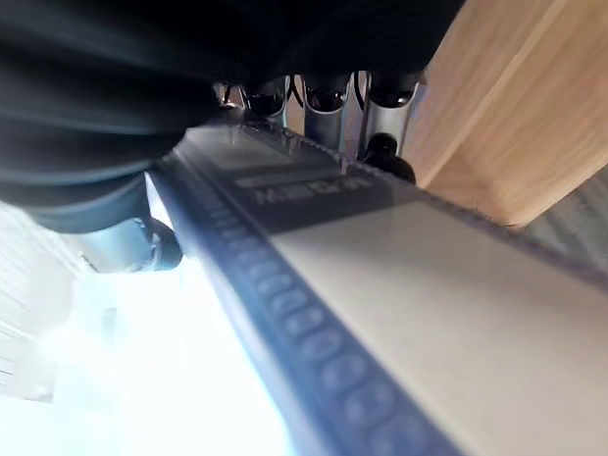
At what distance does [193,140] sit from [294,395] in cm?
9.1

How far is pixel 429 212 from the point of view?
74mm

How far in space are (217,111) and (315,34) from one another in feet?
0.090

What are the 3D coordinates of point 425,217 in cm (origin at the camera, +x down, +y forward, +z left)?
(-0.2, 7.2, -2.9)

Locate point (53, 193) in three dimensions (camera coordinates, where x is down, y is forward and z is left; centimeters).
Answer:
(-0.7, 6.0, 5.1)

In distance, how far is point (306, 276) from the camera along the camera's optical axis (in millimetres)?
54

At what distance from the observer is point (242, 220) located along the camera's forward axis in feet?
0.211

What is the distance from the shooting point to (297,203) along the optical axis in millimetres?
71

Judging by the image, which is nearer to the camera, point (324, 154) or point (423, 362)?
point (423, 362)

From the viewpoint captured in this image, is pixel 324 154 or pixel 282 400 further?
pixel 324 154

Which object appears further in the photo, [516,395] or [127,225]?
[127,225]

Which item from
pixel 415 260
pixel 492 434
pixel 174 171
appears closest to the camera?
pixel 492 434

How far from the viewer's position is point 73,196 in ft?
0.213

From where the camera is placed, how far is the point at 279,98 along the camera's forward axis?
0.440 ft

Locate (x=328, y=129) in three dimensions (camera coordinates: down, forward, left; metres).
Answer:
(-0.042, 0.131, -0.010)

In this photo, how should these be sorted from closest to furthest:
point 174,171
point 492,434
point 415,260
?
point 492,434 → point 415,260 → point 174,171

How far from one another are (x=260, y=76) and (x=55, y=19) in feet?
0.126

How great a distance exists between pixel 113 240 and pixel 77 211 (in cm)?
2.2

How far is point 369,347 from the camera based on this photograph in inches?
1.75

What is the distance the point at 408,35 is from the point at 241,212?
58 millimetres

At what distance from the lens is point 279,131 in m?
0.115

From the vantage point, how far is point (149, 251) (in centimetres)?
10.9
